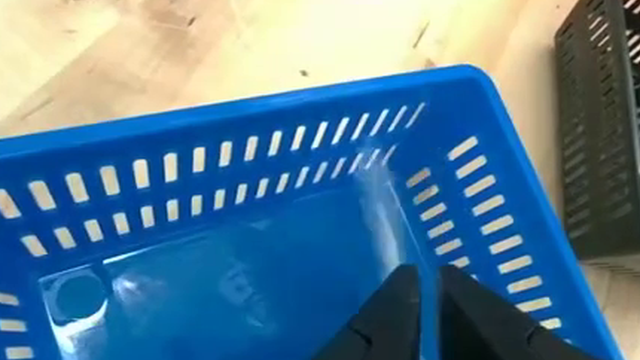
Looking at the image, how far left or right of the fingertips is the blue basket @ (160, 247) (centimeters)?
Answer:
Roughly 7.9 centimeters to the left for the blue basket @ (160, 247).
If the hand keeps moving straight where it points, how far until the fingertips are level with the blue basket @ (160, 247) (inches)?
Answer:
About 1.4 inches along the axis.
